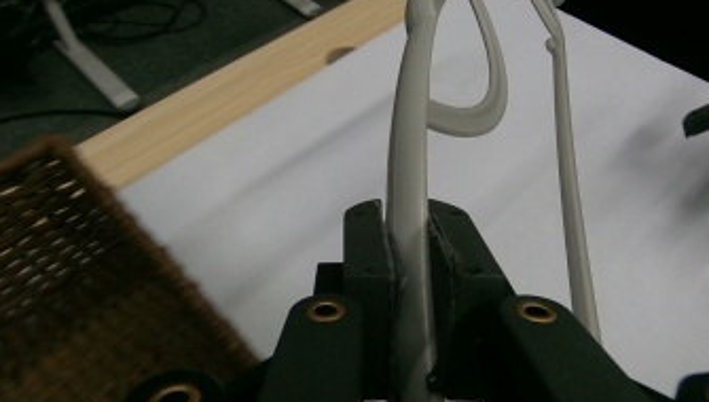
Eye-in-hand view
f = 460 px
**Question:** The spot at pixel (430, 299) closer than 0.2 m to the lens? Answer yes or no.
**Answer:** Yes.

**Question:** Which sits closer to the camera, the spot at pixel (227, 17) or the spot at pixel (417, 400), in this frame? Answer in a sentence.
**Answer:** The spot at pixel (417, 400) is closer to the camera.

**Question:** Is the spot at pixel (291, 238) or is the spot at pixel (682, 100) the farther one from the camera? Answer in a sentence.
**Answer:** It would be the spot at pixel (682, 100).

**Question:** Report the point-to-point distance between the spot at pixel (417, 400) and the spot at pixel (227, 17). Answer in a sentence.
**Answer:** That's roughly 1.955 m.

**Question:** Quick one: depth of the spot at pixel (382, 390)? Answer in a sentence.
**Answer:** Its depth is about 0.081 m.

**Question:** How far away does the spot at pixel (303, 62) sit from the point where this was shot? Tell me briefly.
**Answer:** 0.546 m, roughly.

